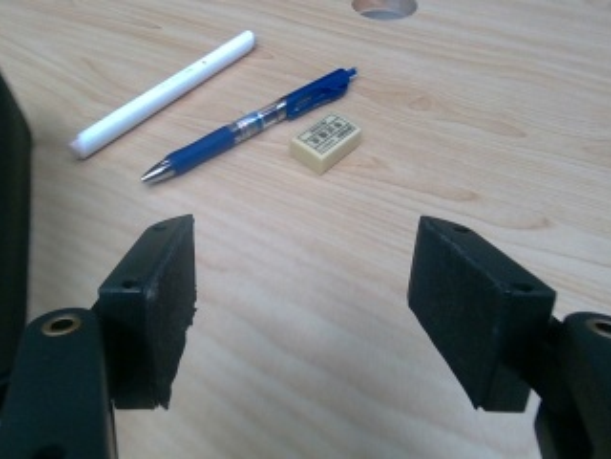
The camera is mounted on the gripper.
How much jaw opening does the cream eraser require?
2.4cm

